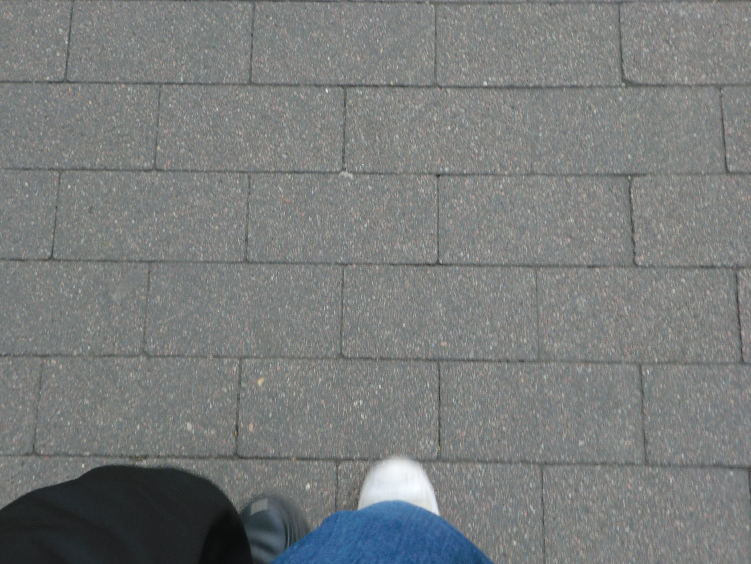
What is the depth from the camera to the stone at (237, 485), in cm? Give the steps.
Opposite edges: (139, 463), (335, 469)
Actual size across the line of sight ~ 20.1 cm
Size in the image = sqrt((335 - 139)**2 + (469 - 463)**2) = 196 px
Focal length ~ 980 px
Depth = focal length * actual size / size in the image = 980 * 20.1 / 196 = 100.5 cm
